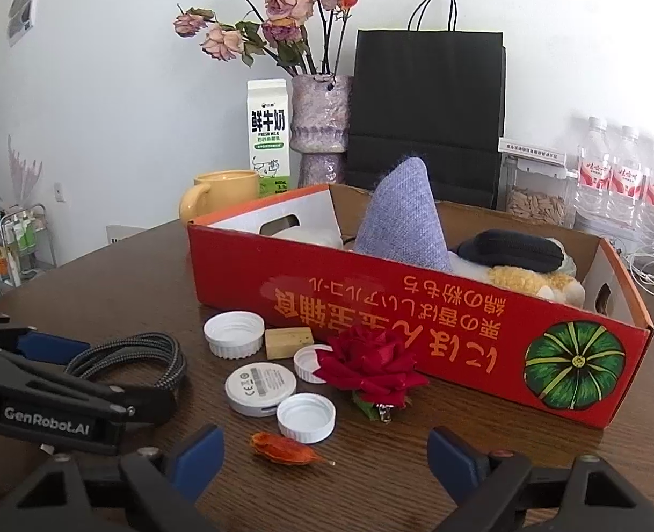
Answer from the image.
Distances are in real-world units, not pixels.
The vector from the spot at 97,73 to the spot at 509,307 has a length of 143.2 cm.
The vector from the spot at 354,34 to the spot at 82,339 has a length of 71.5 cm.
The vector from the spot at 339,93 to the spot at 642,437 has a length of 65.2 cm.
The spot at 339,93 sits 65.6 cm from the camera.
